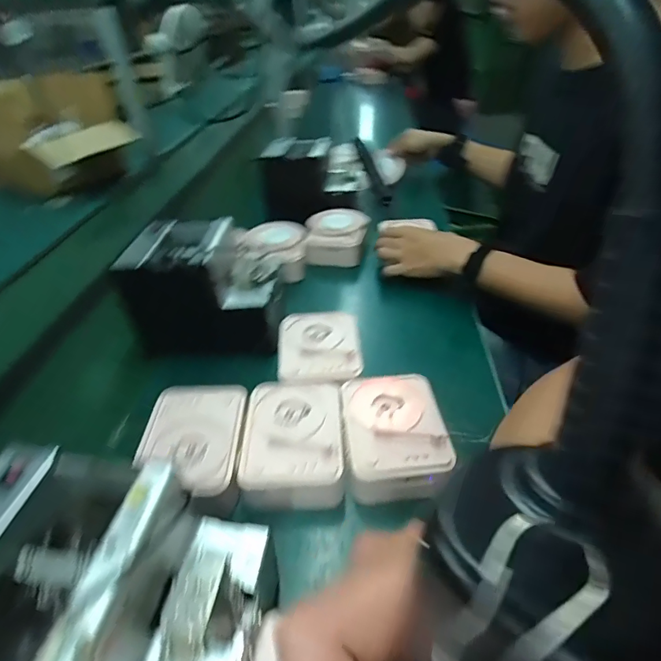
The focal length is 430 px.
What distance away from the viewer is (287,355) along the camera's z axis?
0.504 m

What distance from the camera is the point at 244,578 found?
288mm

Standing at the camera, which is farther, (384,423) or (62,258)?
(62,258)

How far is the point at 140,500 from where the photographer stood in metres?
0.263

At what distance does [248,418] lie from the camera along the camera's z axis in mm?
446

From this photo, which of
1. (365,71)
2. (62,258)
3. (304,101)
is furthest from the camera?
(365,71)

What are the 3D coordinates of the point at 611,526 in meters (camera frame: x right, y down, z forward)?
(0.191, 0.133, 0.293)

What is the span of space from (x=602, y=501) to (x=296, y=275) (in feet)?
1.775

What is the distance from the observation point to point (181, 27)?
192.9 centimetres

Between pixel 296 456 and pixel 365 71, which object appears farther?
pixel 365 71

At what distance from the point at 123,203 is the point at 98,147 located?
19.8 cm

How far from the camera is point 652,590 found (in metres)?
0.271

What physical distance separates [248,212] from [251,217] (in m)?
0.017

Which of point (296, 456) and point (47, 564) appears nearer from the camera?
point (47, 564)

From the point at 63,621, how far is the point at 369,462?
0.820ft

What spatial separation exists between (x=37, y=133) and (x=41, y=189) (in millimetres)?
222

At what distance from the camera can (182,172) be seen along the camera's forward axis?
146.8 centimetres

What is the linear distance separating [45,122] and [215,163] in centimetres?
58.9

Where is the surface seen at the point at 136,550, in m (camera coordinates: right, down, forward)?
(-0.109, 0.124, 0.243)

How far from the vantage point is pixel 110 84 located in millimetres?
1288

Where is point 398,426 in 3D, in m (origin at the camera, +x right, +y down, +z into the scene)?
(0.067, 0.095, 0.424)

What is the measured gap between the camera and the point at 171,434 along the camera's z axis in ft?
1.406

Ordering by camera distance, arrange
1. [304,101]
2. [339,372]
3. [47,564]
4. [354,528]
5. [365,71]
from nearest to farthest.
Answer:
[47,564], [354,528], [339,372], [304,101], [365,71]
